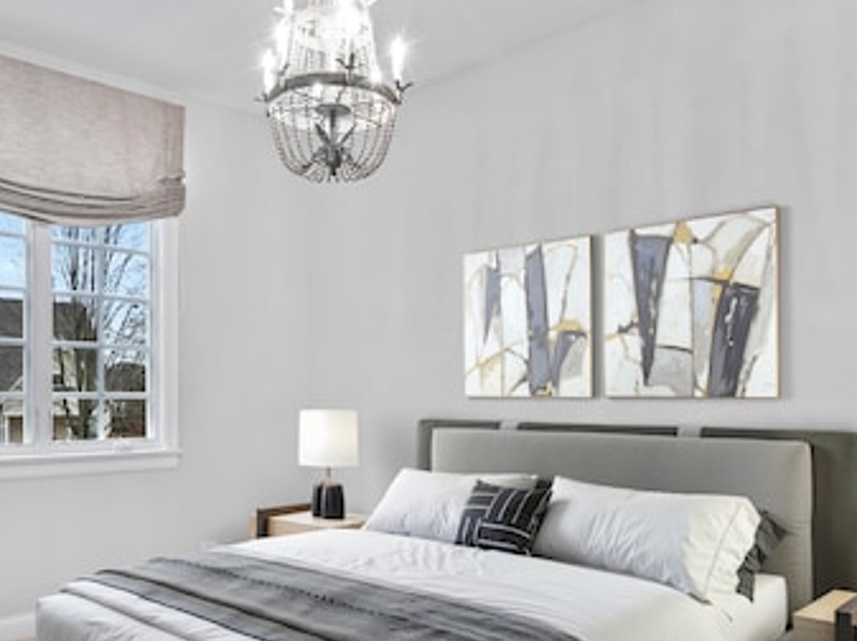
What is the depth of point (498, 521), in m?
3.35
